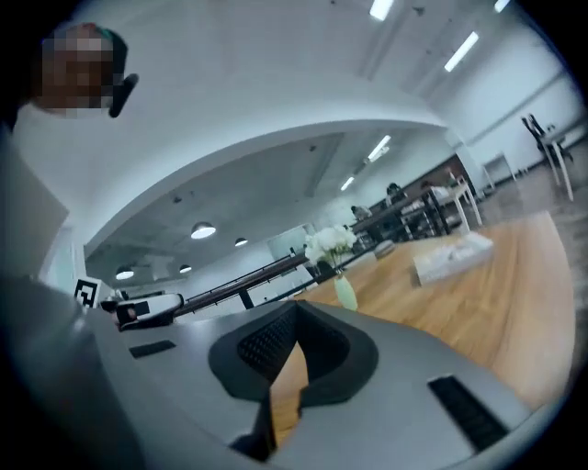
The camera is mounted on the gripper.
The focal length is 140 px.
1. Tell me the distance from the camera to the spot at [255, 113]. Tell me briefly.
1.26m.
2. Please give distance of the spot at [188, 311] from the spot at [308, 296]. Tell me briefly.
Straight line: 1.08m.
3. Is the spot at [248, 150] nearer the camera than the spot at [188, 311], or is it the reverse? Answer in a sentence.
The spot at [188, 311] is in front.
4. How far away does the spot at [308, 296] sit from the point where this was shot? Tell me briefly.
Approximately 0.77m.
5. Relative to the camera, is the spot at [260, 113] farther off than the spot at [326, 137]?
No
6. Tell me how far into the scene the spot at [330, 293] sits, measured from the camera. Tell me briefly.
Somewhere near 0.67m.
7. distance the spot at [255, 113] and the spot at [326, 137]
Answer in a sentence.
I get 2.92m.
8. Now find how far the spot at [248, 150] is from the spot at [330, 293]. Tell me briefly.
About 1.52m.
